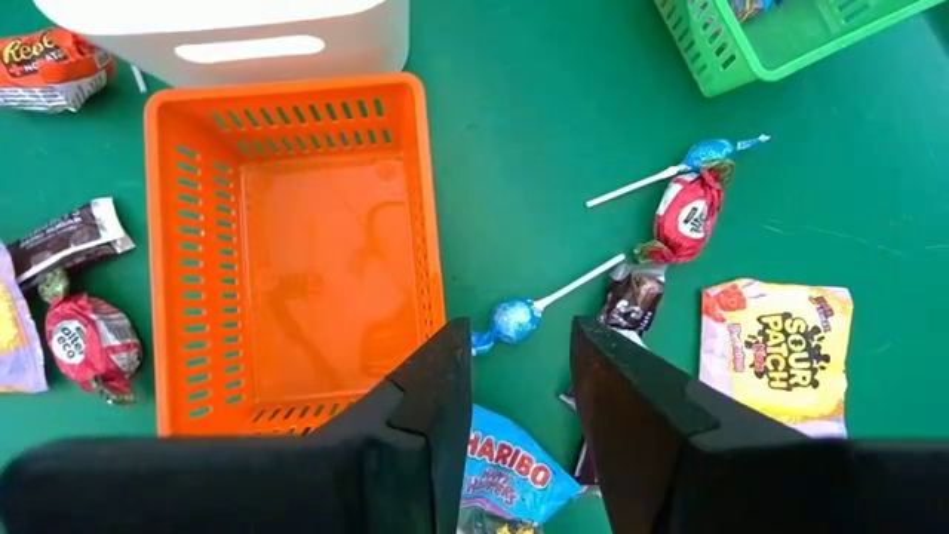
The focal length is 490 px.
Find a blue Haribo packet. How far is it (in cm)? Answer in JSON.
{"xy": [510, 478], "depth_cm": 22.8}
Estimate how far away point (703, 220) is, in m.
0.24
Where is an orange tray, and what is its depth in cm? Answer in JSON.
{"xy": [289, 236], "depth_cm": 24.6}
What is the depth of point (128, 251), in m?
0.24
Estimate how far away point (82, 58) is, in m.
0.22
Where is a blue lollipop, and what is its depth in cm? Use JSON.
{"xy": [516, 321], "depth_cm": 23.4}
